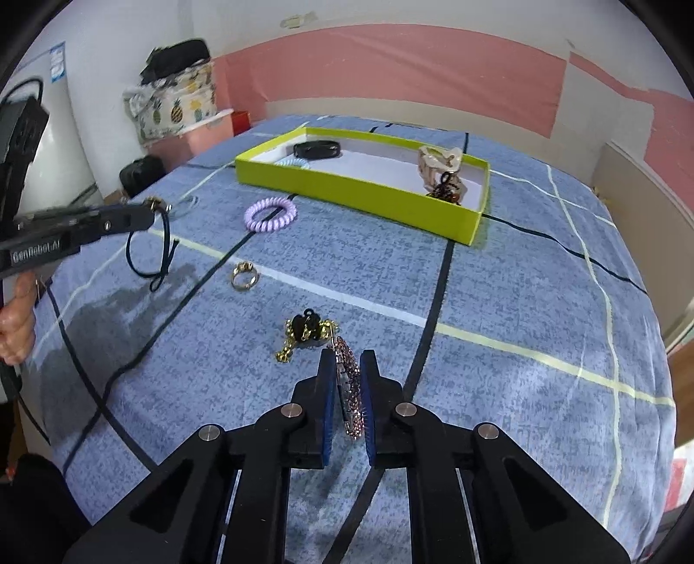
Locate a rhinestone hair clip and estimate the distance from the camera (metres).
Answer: (350,391), 0.125 meters
